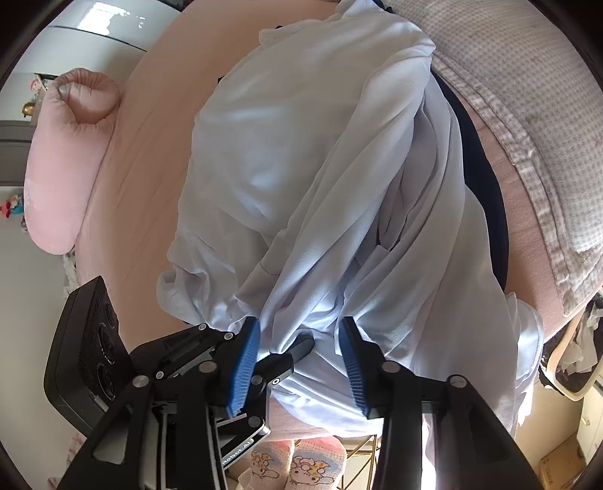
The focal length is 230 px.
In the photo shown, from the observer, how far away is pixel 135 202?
311mm

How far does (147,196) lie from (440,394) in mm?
388

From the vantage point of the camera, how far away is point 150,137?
0.298m

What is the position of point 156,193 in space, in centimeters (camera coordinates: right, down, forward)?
(-20.4, -9.2, 27.2)

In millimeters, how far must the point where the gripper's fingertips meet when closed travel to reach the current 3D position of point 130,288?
355

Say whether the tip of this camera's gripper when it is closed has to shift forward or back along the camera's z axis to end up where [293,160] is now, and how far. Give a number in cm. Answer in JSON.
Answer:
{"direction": "forward", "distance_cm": 3.6}

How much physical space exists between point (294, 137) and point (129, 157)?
412 millimetres

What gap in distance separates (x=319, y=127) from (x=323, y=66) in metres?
0.068

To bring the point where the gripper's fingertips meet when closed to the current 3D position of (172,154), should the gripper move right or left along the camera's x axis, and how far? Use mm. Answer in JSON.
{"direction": "left", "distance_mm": 175}

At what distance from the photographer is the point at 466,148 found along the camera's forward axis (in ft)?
0.493

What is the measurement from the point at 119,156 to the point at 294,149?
0.517 metres

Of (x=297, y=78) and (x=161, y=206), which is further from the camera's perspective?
(x=161, y=206)

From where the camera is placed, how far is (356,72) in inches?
5.39

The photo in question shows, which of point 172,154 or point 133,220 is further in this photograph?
point 133,220

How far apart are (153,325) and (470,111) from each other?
1.596ft

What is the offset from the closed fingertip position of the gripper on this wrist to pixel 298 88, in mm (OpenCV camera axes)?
(-4, -182, 29)

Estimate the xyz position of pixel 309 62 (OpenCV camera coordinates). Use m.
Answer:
(0.007, -0.177, 0.153)

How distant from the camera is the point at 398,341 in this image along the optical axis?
0.125 m

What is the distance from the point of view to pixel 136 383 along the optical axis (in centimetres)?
5.8

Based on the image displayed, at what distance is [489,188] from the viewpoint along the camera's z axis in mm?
143

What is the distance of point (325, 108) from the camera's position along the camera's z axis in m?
0.150

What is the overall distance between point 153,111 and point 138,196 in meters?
0.180

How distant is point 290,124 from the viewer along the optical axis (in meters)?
0.164

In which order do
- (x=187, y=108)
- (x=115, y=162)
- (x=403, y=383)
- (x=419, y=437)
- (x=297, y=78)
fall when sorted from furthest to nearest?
1. (x=115, y=162)
2. (x=187, y=108)
3. (x=297, y=78)
4. (x=403, y=383)
5. (x=419, y=437)

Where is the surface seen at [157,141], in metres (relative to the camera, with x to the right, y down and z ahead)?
(-0.229, -0.188, 0.282)

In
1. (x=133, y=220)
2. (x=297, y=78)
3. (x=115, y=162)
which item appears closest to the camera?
(x=297, y=78)

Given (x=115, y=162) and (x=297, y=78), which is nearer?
(x=297, y=78)
